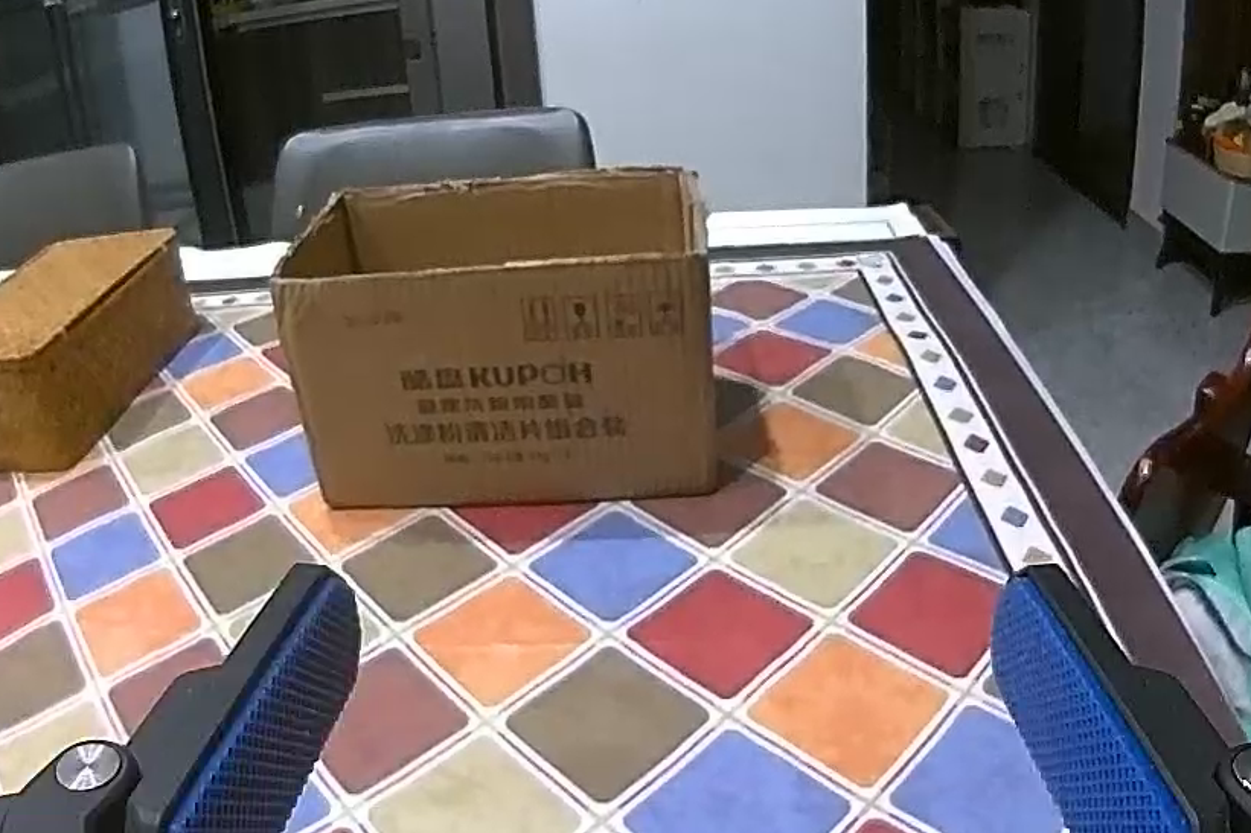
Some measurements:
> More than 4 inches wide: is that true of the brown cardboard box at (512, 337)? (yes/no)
yes
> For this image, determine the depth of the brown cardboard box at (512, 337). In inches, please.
The camera depth at the brown cardboard box at (512, 337) is 18.6 inches.
